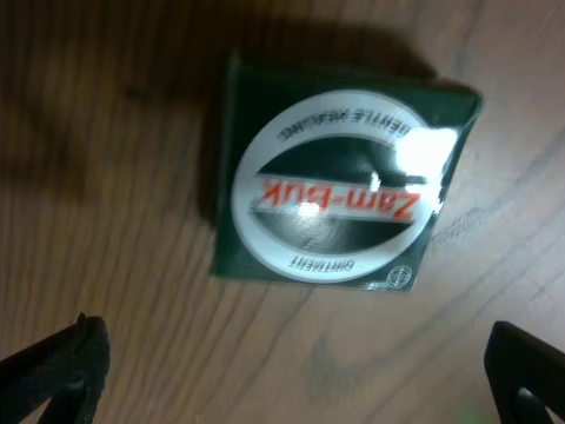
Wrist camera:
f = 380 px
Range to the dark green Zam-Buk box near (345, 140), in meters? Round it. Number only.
0.09

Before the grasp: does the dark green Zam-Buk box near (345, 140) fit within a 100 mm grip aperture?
Yes

